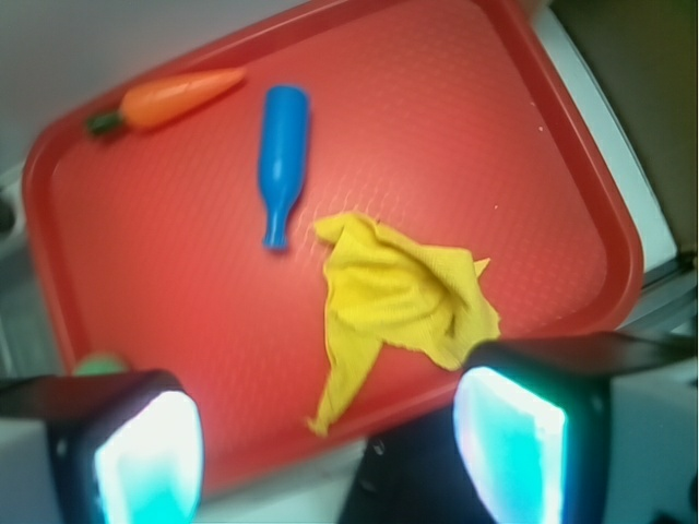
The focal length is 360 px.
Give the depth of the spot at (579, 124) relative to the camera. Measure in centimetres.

24.3 centimeters

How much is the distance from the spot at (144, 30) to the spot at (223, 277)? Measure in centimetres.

19.4 centimeters

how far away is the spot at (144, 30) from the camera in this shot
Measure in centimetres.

25.2 centimeters

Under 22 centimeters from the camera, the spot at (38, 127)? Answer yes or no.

no

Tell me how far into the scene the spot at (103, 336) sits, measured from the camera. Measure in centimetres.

26.8 centimeters

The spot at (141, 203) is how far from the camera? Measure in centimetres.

27.3 centimeters

